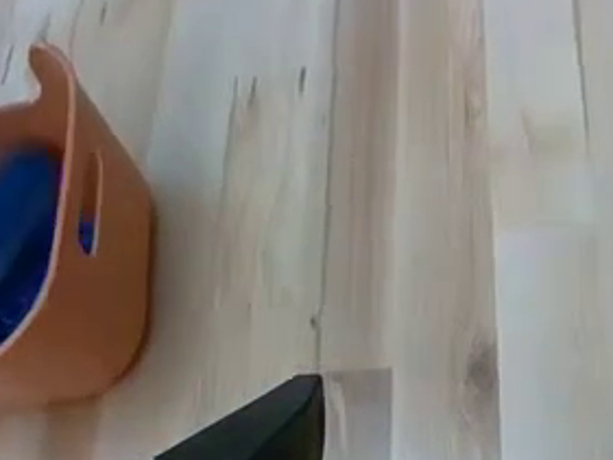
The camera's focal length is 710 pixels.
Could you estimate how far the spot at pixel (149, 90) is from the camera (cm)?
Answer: 41.1cm
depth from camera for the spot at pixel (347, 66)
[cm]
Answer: 37.1cm
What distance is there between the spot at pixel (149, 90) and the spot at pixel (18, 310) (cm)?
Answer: 14.0cm
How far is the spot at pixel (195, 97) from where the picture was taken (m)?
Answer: 0.397m
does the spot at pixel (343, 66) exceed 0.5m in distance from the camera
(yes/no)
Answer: no
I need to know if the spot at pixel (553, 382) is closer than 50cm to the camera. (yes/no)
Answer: yes
